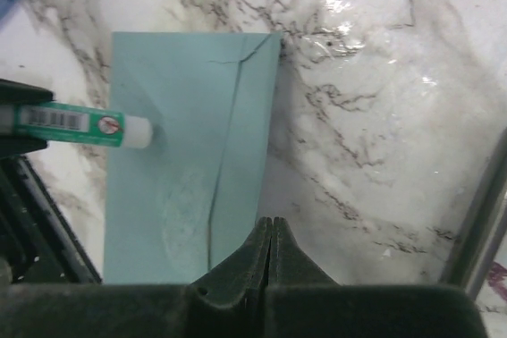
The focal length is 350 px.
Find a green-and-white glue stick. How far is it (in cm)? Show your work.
Location: (52, 120)
Opposite edges: (74, 141), (77, 106)
Apparent size = √((77 - 74)² + (141 - 106)²) = 35 px
Real size ≈ 1.8 cm
Depth = focal length · real size / apparent size = 350 · 1.8 / 35 = 18.0 cm
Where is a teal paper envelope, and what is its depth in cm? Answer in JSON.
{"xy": [181, 200], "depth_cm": 20.9}
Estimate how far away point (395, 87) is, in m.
0.165
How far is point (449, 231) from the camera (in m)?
0.163
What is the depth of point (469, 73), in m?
0.154
